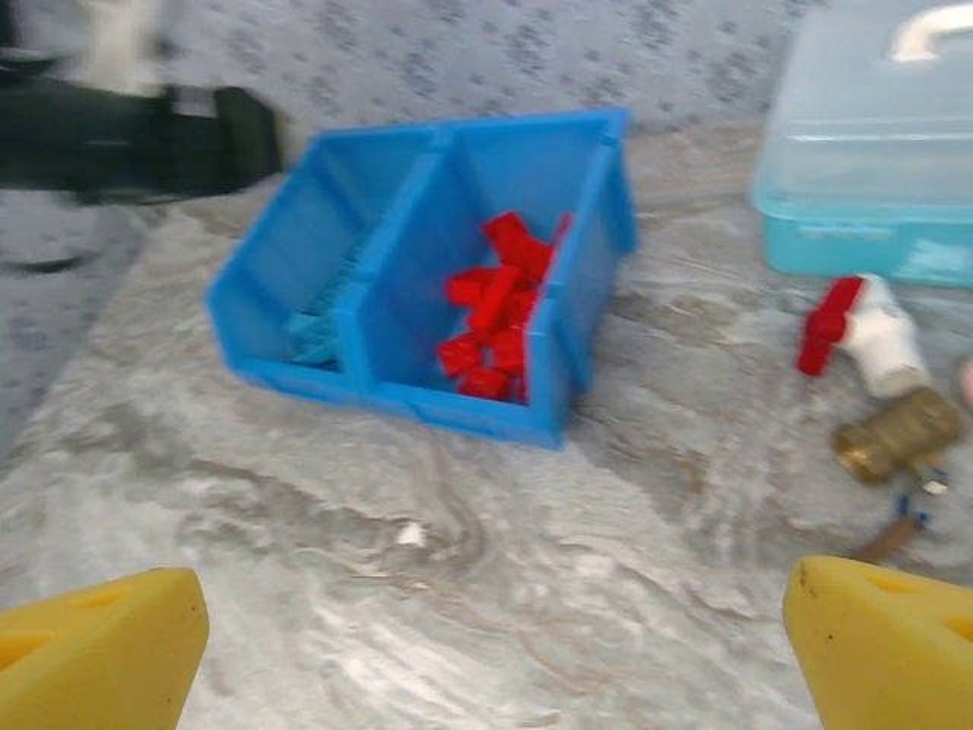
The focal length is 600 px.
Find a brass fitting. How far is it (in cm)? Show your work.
Position in the image: (906, 434)
Edges: (884, 408), (915, 468)
Span in the image = √((915 - 884)² + (468 - 408)²) = 68 px
Actual span ≈ 3.6 cm
Distance from the camera = focal length · actual span / span in the image = 600 · 3.6 / 68 = 31.8 cm
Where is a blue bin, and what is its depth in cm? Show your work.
Position in the image: (386, 219)
Edges: (390, 412), (453, 122)
Span in the image = √((453 - 390)² + (412 - 122)²) = 297 px
Actual span ≈ 24.4 cm
Distance from the camera = focal length · actual span / span in the image = 600 · 24.4 / 297 = 49.3 cm
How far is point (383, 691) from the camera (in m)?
0.373
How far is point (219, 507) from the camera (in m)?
0.503
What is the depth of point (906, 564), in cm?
31.5
